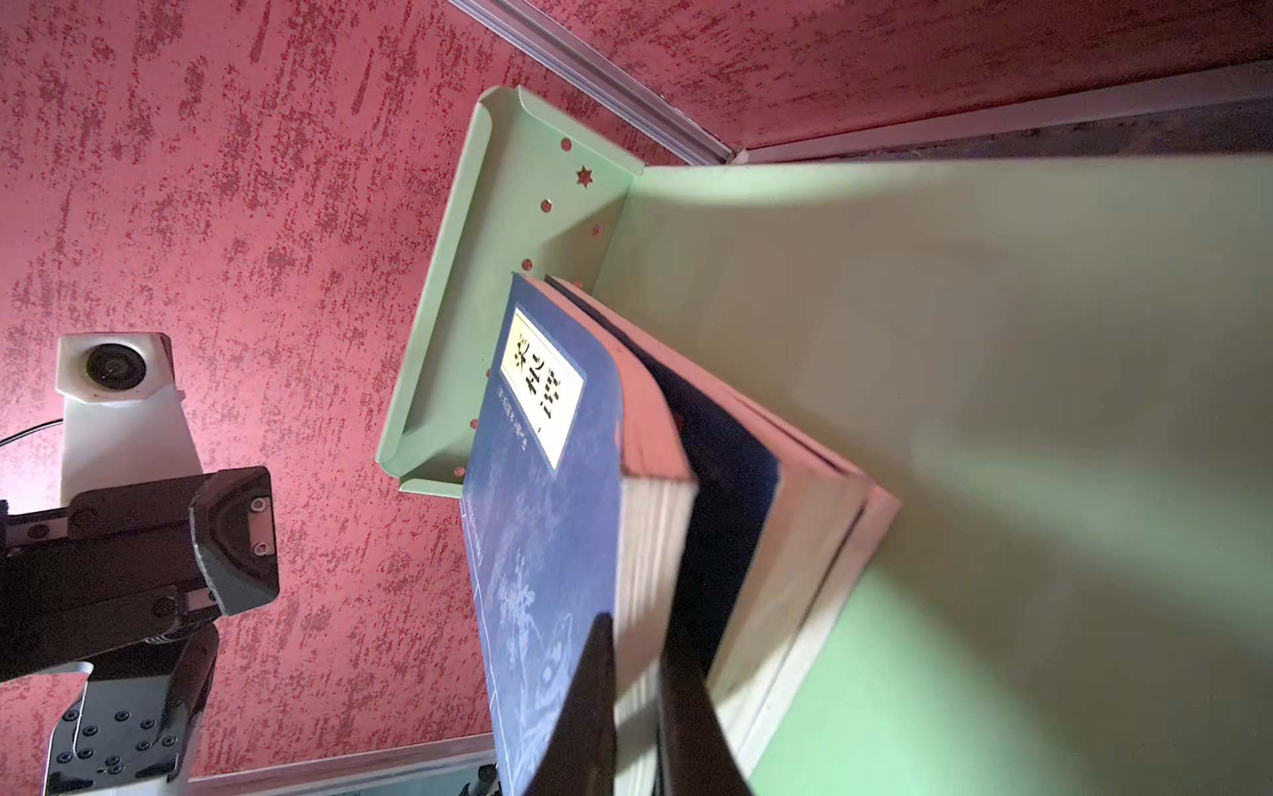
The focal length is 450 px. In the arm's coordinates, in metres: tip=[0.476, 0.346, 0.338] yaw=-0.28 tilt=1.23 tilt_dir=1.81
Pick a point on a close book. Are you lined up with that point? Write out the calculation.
Close book: at (647, 501)
Where the gripper would land, going straight down: (779, 646)
Gap right in the picture ≈ 0.025 m (as if seen from straight overhead; perspective puts the point's pixel left of the landing spot)
Gap up in the picture ≈ 0.021 m
Picture right, in the arm's axes = (cos(yaw), sin(yaw)) = (cos(-0.28), sin(-0.28)) = (0.961, -0.276)
Picture up, in the arm's axes = (-sin(yaw), cos(yaw)) = (0.276, 0.961)
Move = gap right × picture right + gap up × picture up = 0.025 × (0.961, -0.276) + 0.021 × (0.276, 0.961) = (0.030, 0.013) m
Goal = tip + move = (0.476, 0.346) + (0.030, 0.013) = (0.506, 0.359) m
Length of the move = √(0.030² + 0.013²) = 0.033 m
Lined up (within 0.02 m)? 0.033 ≥ 0.02, so no
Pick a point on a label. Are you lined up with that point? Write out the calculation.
Label: at (541, 377)
Where the gripper would land, going straight down: (779, 646)
Gap right in the picture ≈ -0.043 m
Gap up in the picture ≈ 0.078 m
Picture right, in the arm's axes = (cos(yaw), sin(yaw)) = (cos(-0.28), sin(-0.28)) = (0.961, -0.276)
Picture up, in the arm's axes = (-sin(yaw), cos(yaw)) = (0.276, 0.961)
Move = gap right × picture right + gap up × picture up = -0.043 × (0.961, -0.276) + 0.078 × (0.276, 0.961) = (-0.020, 0.087) m
Goal = tip + move = (0.476, 0.346) + (-0.020, 0.087) = (0.456, 0.433) m
Length of the move = √((-0.020)² + 0.087²) = 0.089 m
Lined up (within 0.02 m)? 0.089 ≥ 0.02, so no
